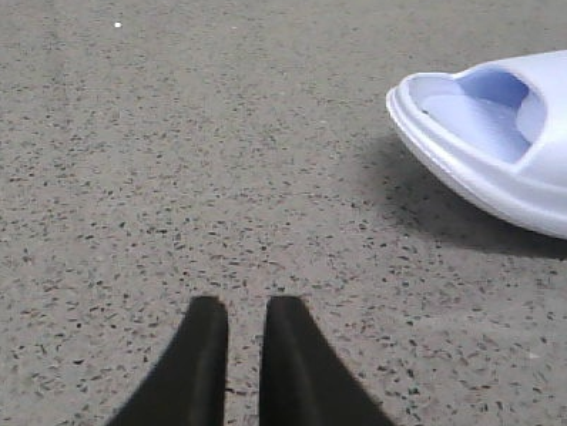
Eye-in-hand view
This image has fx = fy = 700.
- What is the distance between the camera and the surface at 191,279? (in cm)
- Looks like 23.0 centimetres.
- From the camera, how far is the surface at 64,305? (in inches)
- Looks like 8.5 inches.
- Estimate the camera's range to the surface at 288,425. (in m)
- I'd estimate 0.085 metres.
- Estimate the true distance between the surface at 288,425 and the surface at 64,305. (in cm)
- It's about 14.6 centimetres.
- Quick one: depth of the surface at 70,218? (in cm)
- Depth: 25.2 centimetres.
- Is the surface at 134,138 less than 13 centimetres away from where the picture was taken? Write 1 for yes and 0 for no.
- 0
